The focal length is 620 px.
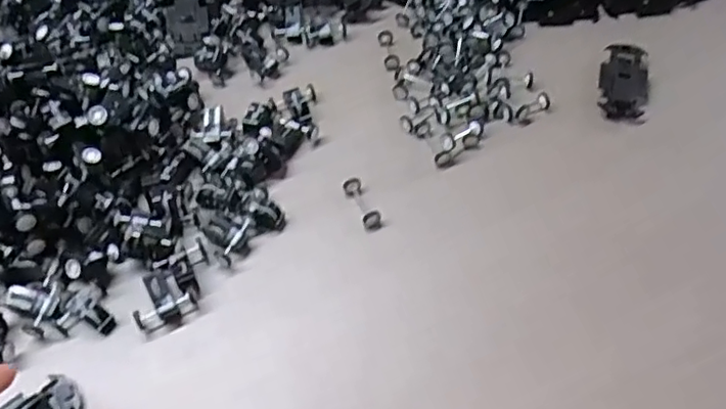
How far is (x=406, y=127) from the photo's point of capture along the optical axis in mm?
389

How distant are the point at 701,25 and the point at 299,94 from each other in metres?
0.291

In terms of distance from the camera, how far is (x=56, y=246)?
338 mm

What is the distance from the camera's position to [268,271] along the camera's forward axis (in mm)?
338

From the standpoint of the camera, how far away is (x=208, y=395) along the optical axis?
0.962ft

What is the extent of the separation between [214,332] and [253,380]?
3.6 cm

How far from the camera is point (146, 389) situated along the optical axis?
29.7cm

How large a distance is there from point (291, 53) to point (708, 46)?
0.945ft

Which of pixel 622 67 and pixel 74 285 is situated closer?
pixel 74 285

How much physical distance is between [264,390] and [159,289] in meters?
0.077

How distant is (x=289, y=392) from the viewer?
0.955 ft

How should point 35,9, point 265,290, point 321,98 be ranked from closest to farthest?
point 265,290 → point 321,98 → point 35,9

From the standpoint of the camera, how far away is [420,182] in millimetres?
366

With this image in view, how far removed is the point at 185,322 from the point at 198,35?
22.5 centimetres

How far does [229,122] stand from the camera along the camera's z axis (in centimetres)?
39.1

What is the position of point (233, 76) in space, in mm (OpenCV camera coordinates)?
(-90, -89, 429)

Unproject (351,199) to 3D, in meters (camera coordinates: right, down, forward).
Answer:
(-0.007, -0.003, 0.361)

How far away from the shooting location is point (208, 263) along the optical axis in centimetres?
34.2

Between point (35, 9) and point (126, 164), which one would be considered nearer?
point (126, 164)

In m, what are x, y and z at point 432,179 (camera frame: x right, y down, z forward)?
(0.041, -0.015, 0.367)

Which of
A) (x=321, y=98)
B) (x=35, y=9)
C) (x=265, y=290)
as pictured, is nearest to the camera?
(x=265, y=290)

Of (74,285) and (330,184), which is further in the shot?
(330,184)

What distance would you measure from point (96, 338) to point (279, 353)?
0.319 feet
